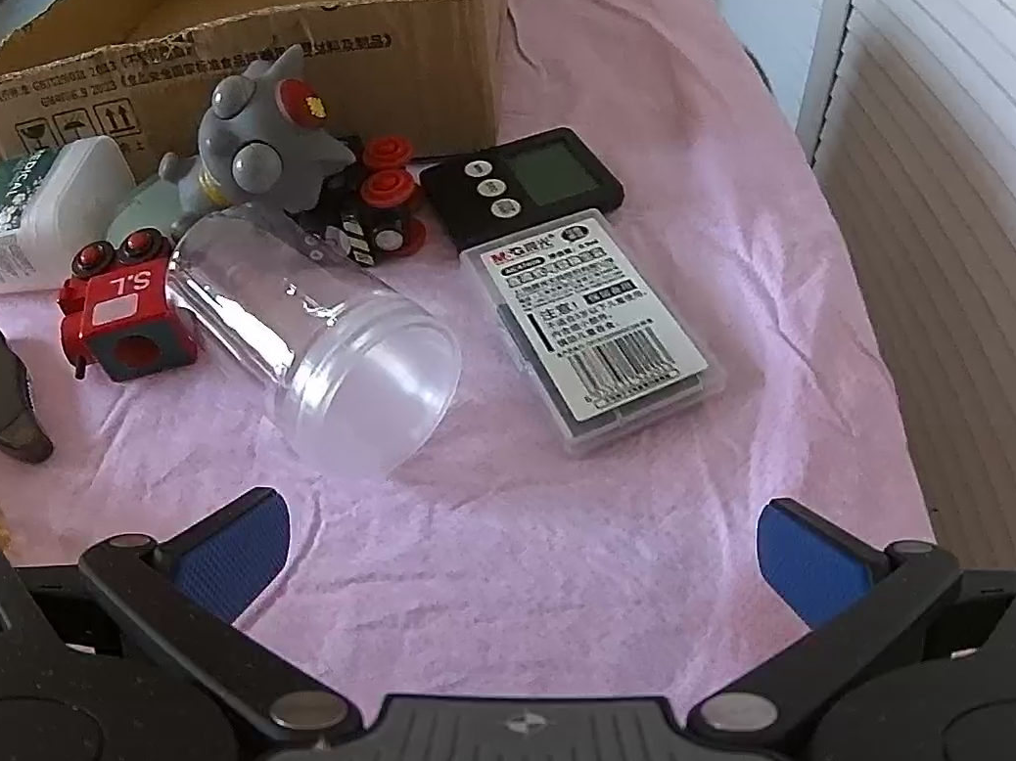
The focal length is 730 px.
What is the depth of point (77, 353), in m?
0.224
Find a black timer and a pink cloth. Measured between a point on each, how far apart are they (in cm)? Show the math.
Black timer: at (498, 191), depth ~ 27.8 cm
Pink cloth: at (503, 566), depth ~ 18.9 cm
Difference in the image plane ~ 11.7 cm
Depth difference = 27.8 - 18.9 = 8.9 cm
Distance = sqrt(difference in the image plane**2 + depth difference**2) = sqrt(11.7**2 + 8.9**2) = 14.7 cm
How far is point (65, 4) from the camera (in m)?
0.325
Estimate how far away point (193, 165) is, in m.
0.253
